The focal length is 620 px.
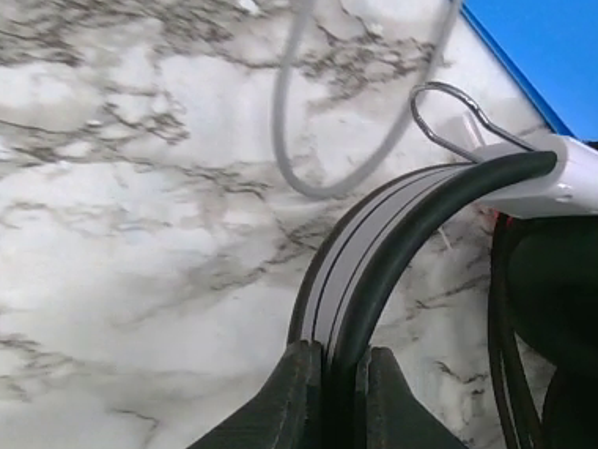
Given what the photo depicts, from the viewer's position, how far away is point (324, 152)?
253 mm

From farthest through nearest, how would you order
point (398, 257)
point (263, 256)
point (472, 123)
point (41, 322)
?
1. point (472, 123)
2. point (263, 256)
3. point (41, 322)
4. point (398, 257)

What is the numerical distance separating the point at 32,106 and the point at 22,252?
0.048m

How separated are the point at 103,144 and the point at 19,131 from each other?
2.5cm

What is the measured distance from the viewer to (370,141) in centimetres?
26.0

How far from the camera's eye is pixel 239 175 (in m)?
0.240

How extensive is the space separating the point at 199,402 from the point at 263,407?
134 mm

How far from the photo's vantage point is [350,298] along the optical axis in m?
0.135

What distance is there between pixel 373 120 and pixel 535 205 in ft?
0.339

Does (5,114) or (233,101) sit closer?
(5,114)

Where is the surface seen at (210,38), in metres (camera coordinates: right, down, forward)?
(-0.032, -0.068, 0.241)

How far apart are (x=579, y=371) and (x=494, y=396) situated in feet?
0.237

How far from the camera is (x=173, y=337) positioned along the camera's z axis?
0.738 feet

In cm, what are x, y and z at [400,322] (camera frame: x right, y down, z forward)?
(4.3, 4.1, 25.6)

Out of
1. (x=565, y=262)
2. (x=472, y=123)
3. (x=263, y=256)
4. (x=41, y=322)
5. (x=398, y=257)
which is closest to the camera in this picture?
(x=398, y=257)

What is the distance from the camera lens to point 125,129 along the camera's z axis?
0.228 meters

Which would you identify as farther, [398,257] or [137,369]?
[137,369]

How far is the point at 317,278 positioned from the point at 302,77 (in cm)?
11.8

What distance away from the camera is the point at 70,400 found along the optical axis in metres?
0.211

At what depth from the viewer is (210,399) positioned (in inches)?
8.92

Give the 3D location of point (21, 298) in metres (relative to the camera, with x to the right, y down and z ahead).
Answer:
(-0.090, 0.025, 0.211)

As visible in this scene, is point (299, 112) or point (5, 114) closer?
point (5, 114)

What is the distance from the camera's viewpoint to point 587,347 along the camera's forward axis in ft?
0.646
